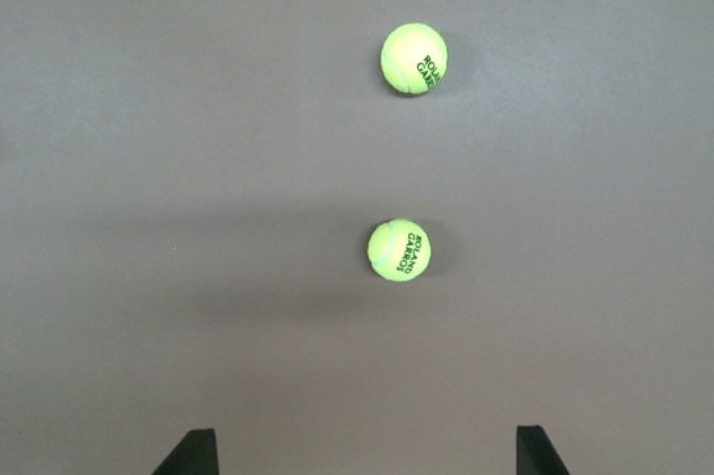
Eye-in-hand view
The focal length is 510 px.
1. Say how far the tool tip is from the tennis ball at pixel (414, 58).
roughly 41.8 cm
